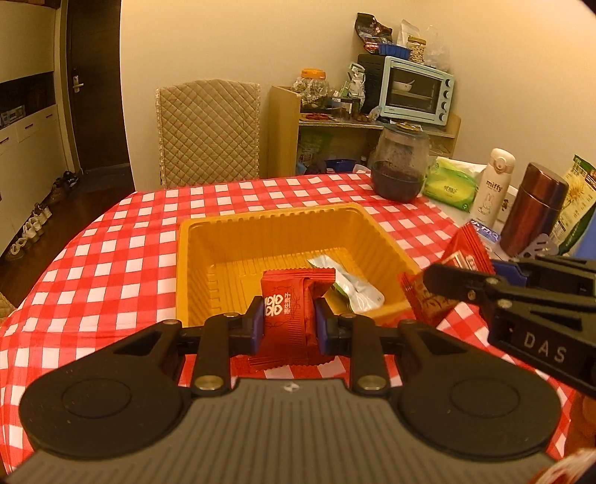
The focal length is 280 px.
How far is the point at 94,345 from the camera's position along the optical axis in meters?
0.25

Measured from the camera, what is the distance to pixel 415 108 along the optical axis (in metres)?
1.16

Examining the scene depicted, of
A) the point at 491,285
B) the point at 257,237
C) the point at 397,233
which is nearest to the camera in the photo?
the point at 491,285

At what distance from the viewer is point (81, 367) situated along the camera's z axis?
0.05m

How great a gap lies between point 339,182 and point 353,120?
608 millimetres

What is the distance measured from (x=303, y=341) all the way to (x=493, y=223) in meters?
0.60

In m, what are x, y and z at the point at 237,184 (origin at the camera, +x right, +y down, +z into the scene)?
(-0.117, -0.111, 0.598)

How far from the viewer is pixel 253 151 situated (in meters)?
1.14

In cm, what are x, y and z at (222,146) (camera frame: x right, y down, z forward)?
(-28.1, -36.9, 109.0)

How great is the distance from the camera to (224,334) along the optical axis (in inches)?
3.39

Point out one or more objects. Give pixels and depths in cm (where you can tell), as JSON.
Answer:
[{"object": "orange tray", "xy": [194, 238]}, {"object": "flat red packet", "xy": [289, 309], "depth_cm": 13.8}, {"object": "tablecloth", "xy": [111, 261], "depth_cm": 37.1}]

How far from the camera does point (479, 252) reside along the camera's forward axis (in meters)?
0.14

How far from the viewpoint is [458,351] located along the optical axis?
70 millimetres

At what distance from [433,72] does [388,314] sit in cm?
130.6

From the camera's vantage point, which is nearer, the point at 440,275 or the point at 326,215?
the point at 440,275

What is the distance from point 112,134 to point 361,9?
258.7 cm

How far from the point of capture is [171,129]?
0.97m

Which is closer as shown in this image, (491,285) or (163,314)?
(491,285)
